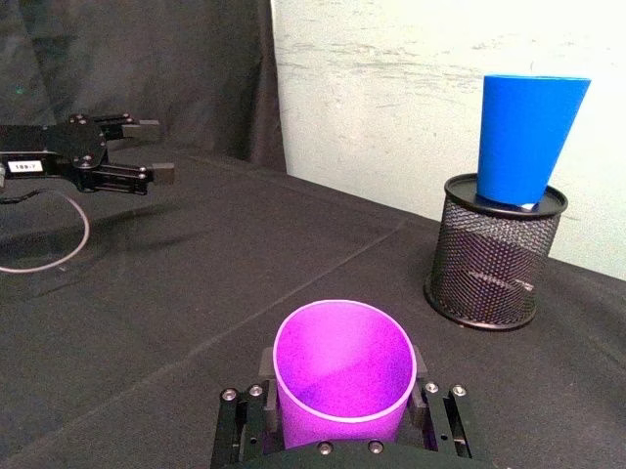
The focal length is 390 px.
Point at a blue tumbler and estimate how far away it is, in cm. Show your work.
Position in the image: (529, 111)
Edges: (528, 204), (537, 76)
Span in the image = √((537 − 528)² + (204 − 76)²) = 128 px
Actual span ≈ 8.4 cm
Depth = focal length × actual span ÷ span in the image = 390 × 8.4 ÷ 128 = 25.6 cm
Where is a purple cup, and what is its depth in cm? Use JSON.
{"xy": [344, 359], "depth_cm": 17.0}
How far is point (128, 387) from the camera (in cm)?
23.8
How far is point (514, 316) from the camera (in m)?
0.291
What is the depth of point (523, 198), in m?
0.264
